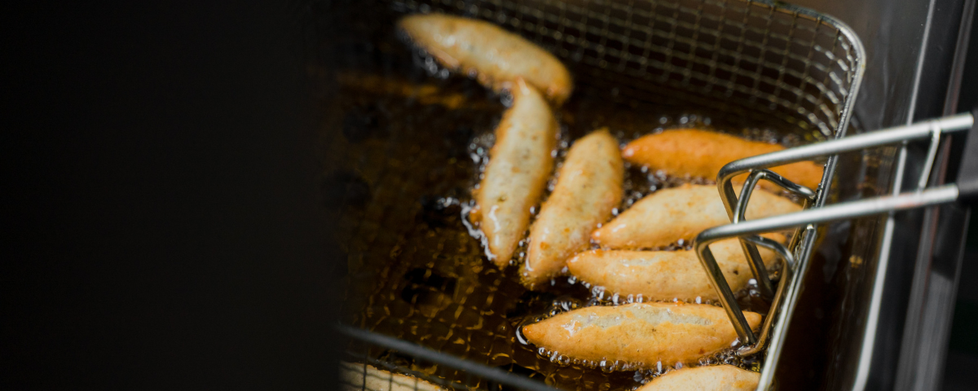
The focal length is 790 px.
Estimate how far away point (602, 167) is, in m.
0.479
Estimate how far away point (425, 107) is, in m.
0.550
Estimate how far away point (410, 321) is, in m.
0.431
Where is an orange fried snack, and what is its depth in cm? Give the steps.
Pixel: (637, 332)
Edge pixels: (524, 334), (757, 327)
Size in the image = sqrt((757 - 524)**2 + (334 - 327)**2) = 233 px
Actual size ~ 11.5 cm
Distance from the camera = focal length * actual size / size in the image = 790 * 11.5 / 233 = 39.0 cm
